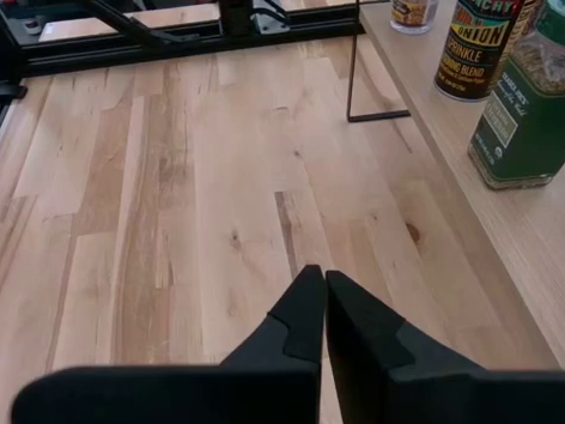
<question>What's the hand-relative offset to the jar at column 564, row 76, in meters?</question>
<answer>right by 0.123; up by 0.055; forward by 0.103</answer>
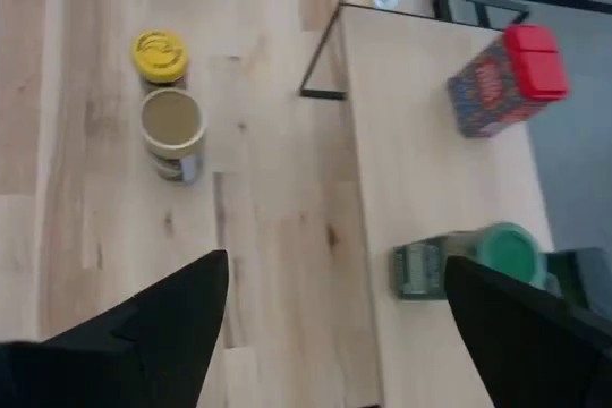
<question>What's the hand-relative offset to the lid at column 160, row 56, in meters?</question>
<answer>left by 0.141; up by 0.068; forward by 0.259</answer>
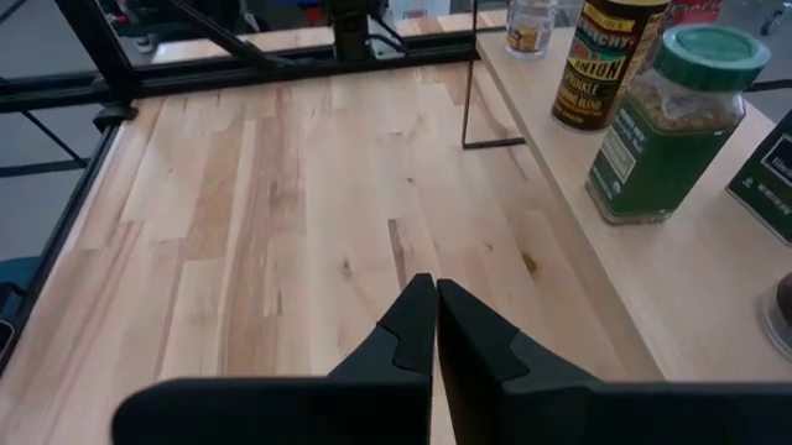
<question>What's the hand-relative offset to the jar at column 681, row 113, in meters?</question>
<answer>right by 0.126; up by 0.039; forward by 0.103</answer>
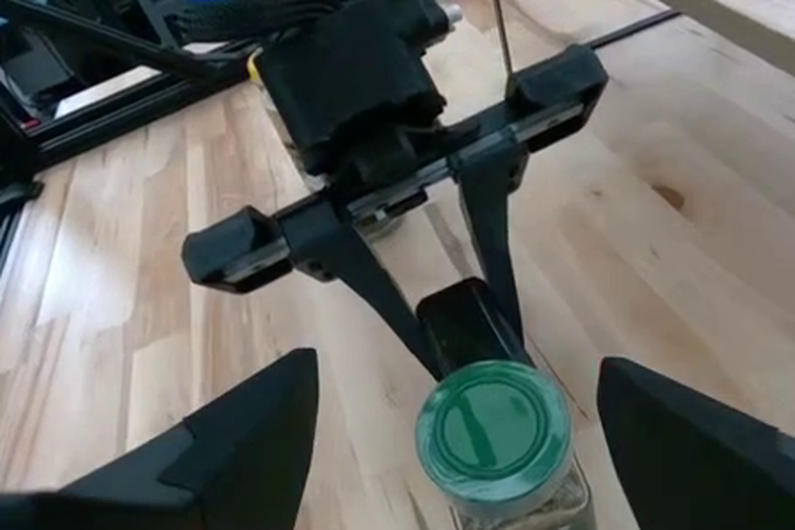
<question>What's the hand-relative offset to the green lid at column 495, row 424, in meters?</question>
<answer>right by 0.014; down by 0.041; forward by 0.045</answer>
